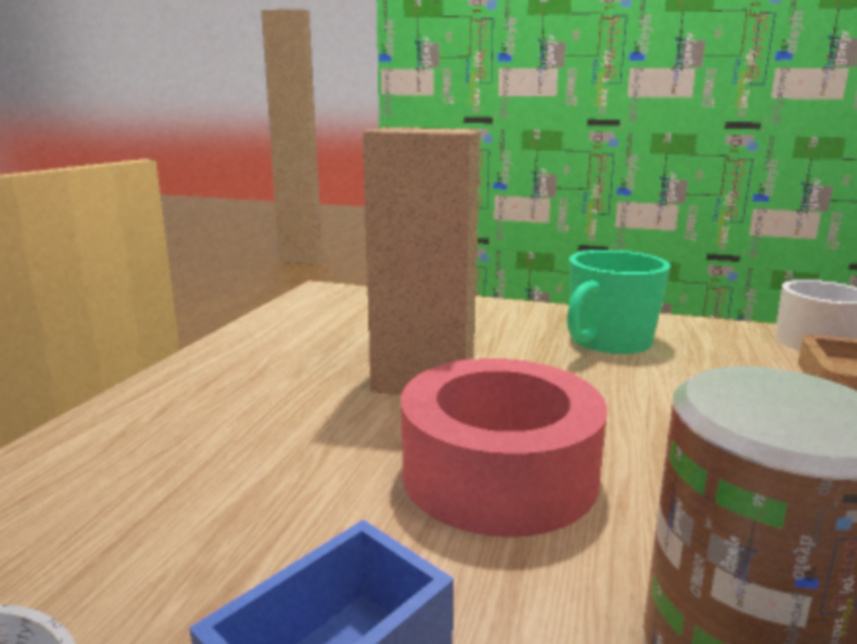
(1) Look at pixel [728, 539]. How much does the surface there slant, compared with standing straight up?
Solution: 0 deg
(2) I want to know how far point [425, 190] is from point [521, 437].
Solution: 18.2 cm
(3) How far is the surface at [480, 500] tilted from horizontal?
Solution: 90 deg
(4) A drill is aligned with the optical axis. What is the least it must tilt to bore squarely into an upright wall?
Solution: 20 deg
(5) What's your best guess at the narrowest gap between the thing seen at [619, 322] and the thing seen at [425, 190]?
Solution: 7.6 cm
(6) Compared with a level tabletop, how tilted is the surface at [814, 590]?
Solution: 90 deg
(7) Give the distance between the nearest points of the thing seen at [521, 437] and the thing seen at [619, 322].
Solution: 11.2 cm
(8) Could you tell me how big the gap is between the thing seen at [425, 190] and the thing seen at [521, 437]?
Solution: 3.5 cm
